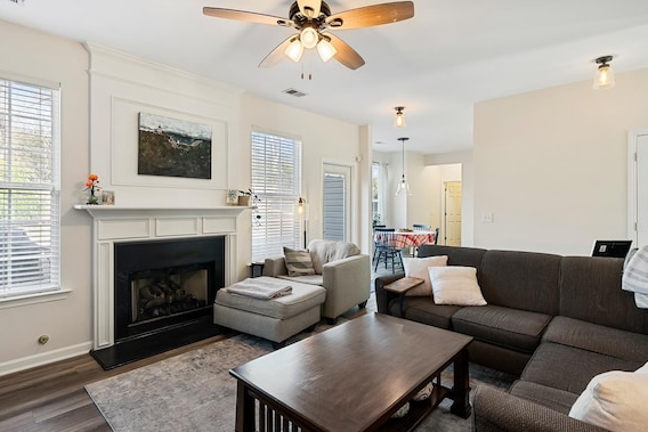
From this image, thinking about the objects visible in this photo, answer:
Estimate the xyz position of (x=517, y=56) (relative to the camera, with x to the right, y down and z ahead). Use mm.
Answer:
(1823, -1507, 3173)

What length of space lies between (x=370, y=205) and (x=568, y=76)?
3.20m

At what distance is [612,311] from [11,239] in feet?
14.9

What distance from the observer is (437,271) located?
3.04 m

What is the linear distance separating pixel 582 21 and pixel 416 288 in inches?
97.4

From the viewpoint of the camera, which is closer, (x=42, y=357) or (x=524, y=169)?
(x=42, y=357)

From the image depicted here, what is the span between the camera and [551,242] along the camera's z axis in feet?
13.2

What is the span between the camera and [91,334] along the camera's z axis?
305cm

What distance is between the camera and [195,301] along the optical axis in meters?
3.91

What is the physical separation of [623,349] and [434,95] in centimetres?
329

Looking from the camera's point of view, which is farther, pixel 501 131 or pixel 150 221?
pixel 501 131

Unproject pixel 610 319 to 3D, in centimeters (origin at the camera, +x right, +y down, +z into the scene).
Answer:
(200, 72, 236)

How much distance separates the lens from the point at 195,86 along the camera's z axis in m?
3.72

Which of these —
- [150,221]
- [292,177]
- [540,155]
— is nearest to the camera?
[150,221]

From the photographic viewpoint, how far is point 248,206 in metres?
4.09

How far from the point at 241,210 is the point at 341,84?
189 centimetres

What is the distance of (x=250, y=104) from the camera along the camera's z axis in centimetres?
433

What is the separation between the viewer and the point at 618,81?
3596 millimetres

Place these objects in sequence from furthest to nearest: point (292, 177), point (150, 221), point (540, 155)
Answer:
1. point (292, 177)
2. point (540, 155)
3. point (150, 221)

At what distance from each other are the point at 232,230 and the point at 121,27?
7.29 ft

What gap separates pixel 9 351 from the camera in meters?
2.65

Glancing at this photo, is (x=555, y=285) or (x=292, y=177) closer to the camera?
(x=555, y=285)

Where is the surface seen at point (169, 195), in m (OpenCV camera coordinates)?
(-1.63, -0.22, 3.55)
